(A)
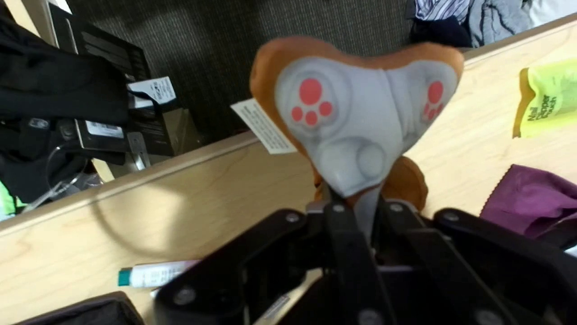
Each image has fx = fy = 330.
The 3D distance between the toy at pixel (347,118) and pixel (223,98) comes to 92cm.
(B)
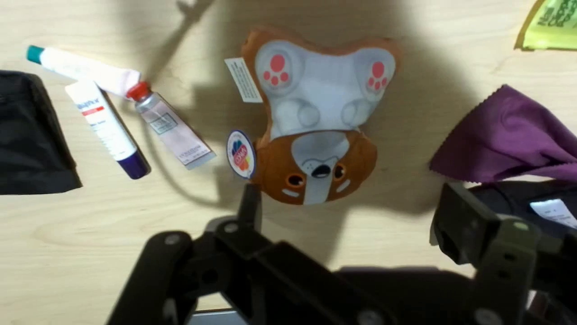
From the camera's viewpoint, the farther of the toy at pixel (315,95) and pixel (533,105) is pixel (533,105).
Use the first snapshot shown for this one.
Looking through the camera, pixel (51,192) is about 32cm away.
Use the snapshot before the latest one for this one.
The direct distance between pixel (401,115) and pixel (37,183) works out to 34cm.
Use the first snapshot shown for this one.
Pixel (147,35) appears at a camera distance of 90cm.
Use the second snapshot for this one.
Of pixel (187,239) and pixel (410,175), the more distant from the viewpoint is pixel (410,175).
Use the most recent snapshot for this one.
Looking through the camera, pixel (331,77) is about 19cm away.
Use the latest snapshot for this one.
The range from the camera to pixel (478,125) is 28cm.
